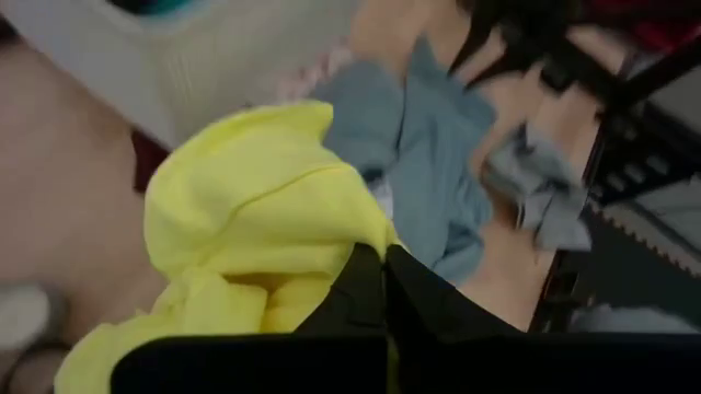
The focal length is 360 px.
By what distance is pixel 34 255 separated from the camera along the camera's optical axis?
12.97 inches

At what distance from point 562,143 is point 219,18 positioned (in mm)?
584

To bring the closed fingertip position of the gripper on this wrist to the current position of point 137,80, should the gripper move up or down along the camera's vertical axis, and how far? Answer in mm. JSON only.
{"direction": "up", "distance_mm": 112}

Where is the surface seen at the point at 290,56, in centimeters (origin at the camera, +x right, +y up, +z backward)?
(-7.1, 16.3, -40.0)

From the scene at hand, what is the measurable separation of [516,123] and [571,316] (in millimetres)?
312

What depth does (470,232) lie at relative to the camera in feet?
1.473

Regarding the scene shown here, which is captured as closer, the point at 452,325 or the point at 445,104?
the point at 452,325

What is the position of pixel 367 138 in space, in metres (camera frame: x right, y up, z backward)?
(0.016, 0.071, -0.408)

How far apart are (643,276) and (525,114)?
319 mm

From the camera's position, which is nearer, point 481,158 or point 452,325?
point 452,325

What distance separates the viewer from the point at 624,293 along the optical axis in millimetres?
533

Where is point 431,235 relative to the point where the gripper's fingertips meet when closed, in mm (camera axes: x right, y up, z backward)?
(75, -20, -281)

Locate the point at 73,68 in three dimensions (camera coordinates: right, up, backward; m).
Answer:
(-0.271, 0.128, -0.341)

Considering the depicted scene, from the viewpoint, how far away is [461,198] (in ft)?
1.469

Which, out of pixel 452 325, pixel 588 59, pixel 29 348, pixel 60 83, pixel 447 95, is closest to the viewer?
pixel 452 325

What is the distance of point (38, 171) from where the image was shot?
1.161 ft

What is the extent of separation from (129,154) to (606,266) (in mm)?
670

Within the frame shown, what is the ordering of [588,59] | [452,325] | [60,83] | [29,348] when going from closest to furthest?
[452,325] < [29,348] < [60,83] < [588,59]

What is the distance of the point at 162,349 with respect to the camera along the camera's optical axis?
0.115 feet

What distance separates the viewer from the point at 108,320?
0.332 m

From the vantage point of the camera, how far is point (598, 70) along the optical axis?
68.2 centimetres

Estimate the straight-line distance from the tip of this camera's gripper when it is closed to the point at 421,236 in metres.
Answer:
0.278

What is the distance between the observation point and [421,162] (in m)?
0.419

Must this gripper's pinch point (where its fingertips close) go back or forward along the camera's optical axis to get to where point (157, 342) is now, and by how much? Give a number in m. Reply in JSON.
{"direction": "back", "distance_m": 0.074}

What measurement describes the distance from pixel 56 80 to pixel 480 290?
1.841 feet

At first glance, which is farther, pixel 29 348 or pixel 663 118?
pixel 663 118

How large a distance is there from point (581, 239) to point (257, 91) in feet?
1.640
